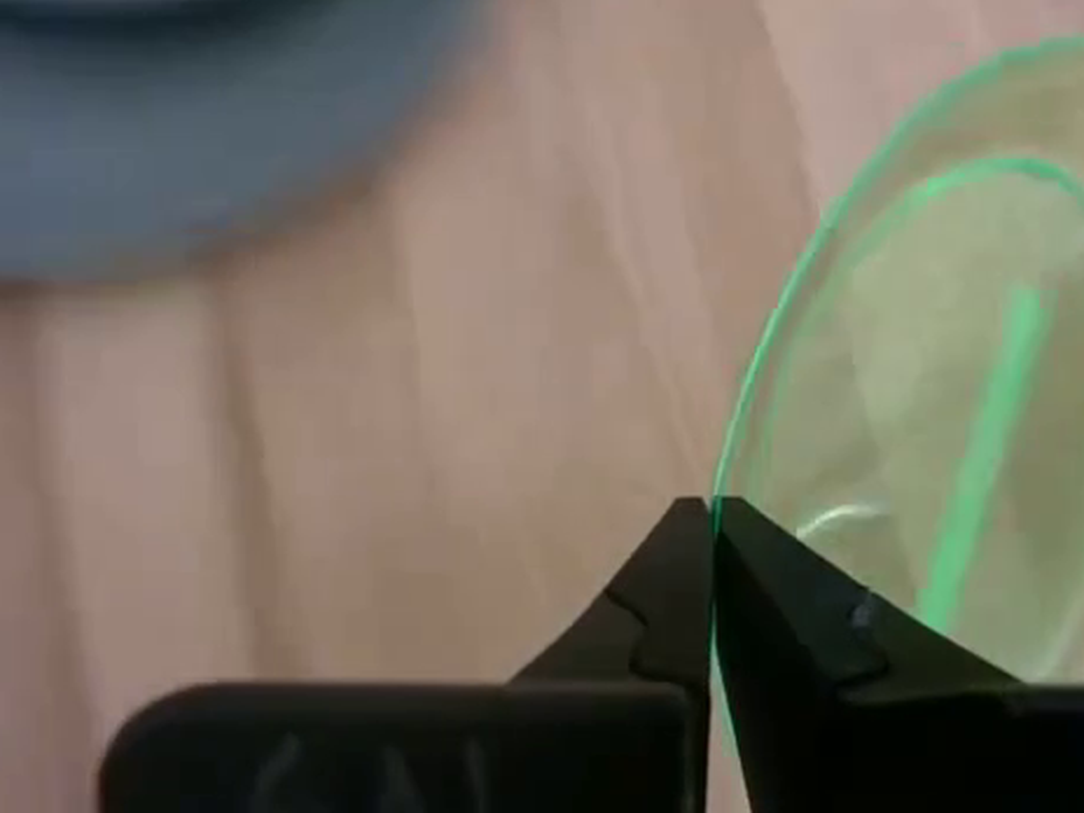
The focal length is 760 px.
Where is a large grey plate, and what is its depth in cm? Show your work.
Position in the image: (92, 143)
Endpoints: (177, 18), (185, 256)
Apparent size = √((185 − 177)² + (256 − 18)²) = 238 px
True size ≈ 6.3 cm
Depth = focal length × true size ÷ apparent size = 760 × 6.3 ÷ 238 = 20.1 cm
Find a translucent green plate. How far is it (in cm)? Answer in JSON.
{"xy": [984, 428], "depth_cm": 23.9}
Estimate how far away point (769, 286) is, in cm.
23.0
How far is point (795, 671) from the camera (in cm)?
6.6
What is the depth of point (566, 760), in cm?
3.5
